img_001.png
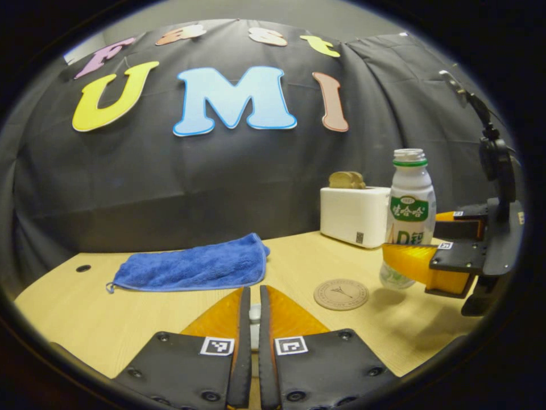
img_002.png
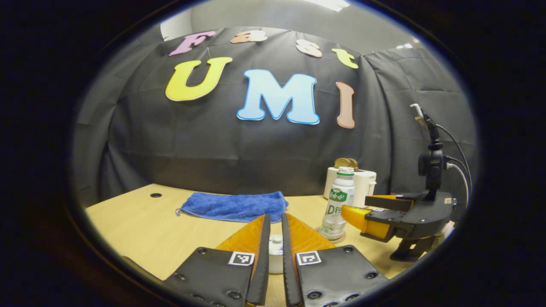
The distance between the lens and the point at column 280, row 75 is 60.6 centimeters.
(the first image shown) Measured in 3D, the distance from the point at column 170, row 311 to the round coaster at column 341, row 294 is 28.1 centimeters.
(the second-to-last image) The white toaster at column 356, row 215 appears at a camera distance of 44.6 centimeters.
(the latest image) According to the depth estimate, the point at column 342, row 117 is 67.4 centimeters from the camera.
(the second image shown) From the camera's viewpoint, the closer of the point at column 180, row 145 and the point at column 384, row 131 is the point at column 180, row 145.
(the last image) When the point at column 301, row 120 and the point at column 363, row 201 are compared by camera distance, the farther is the point at column 301, row 120.
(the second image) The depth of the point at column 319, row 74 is 64.6 centimeters.
